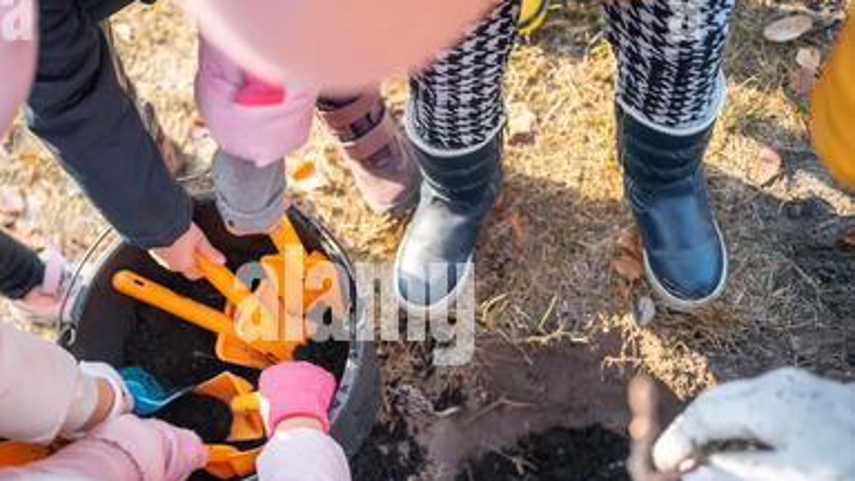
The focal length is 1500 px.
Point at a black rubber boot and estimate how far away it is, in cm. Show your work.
Position in the image: (673, 212)
Endpoints: (620, 108), (700, 306)
Size in the image = sqrt((700 - 620)^2 + (306 - 108)^2) = 214 px
True size: about 21.8 cm
Depth = focal length * true size / size in the image = 1500 * 21.8 / 214 = 152.8 cm
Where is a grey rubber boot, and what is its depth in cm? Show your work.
Position in the image: (446, 226)
Endpoints: (413, 310), (497, 134)
Size in the image = sqrt((497 - 413)^2 + (310 - 134)^2) = 195 px
True size: about 20.5 cm
Depth = focal length * true size / size in the image = 1500 * 20.5 / 195 = 157.7 cm
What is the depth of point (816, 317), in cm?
156.1
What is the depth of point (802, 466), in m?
1.18
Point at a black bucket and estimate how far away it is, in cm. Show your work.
Position in the image: (125, 317)
Endpoints: (87, 288), (377, 384)
Size in the image = sqrt((377 - 87)^2 + (384 - 288)^2) = 305 px
True size: about 29.4 cm
Depth = focal length * true size / size in the image = 1500 * 29.4 / 305 = 144.6 cm
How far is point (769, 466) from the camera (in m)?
1.18
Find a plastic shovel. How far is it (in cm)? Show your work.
Position in the image: (205, 321)
Endpoints: (114, 275), (288, 359)
Size in the image = sqrt((288 - 114)^2 + (359 - 275)^2) = 193 px
True size: about 19.1 cm
Depth = focal length * true size / size in the image = 1500 * 19.1 / 193 = 148.4 cm
